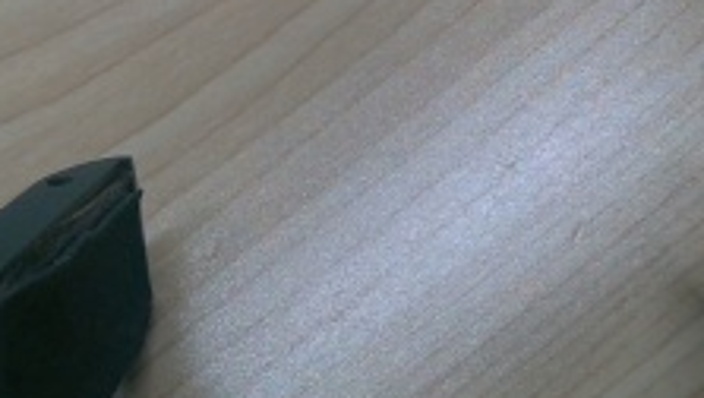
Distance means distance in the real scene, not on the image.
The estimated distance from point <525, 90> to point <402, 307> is 2 in.
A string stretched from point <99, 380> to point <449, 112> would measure 3 in.
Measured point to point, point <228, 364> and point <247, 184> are 1 in apart.
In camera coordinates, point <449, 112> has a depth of 5 in.
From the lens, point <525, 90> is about 5 in away.
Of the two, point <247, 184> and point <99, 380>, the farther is point <247, 184>.
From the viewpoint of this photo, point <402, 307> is 4 in away.
